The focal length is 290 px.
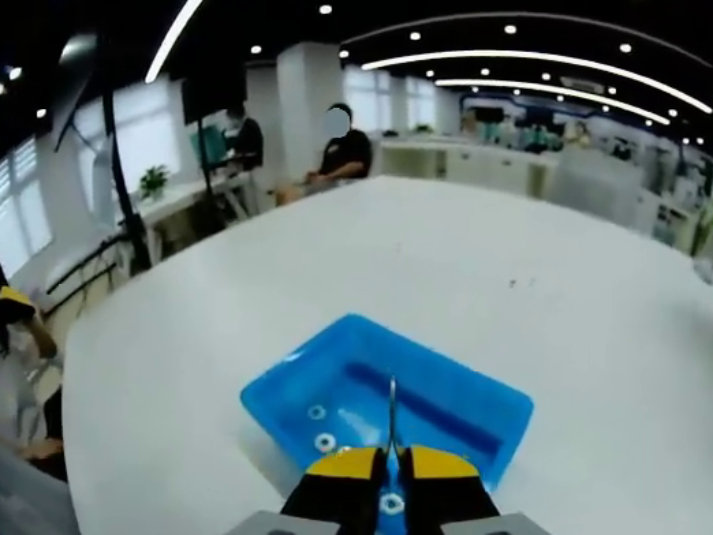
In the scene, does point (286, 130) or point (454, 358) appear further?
point (286, 130)

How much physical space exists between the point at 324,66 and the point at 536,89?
13.215 ft

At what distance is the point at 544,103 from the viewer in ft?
13.071

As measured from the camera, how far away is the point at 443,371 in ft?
0.615

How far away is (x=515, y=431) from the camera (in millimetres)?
130

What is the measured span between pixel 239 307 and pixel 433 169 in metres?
3.429

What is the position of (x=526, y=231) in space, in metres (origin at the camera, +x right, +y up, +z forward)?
(0.353, 0.086, 0.532)

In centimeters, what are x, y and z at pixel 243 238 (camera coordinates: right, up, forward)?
(-26.4, 7.3, 64.1)

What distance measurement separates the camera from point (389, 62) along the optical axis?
395.1 cm

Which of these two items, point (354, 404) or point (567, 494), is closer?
point (567, 494)

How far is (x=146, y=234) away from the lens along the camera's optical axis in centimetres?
156.4

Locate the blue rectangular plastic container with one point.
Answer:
[474,414]

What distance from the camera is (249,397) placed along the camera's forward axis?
0.580 ft

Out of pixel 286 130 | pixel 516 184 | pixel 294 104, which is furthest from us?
pixel 286 130

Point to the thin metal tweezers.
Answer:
[392,414]

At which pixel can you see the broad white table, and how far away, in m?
[523, 299], 0.328 m

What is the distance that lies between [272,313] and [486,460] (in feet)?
0.966

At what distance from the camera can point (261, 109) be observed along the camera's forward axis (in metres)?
3.646

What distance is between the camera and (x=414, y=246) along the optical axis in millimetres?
492

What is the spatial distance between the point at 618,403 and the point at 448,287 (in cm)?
25.6
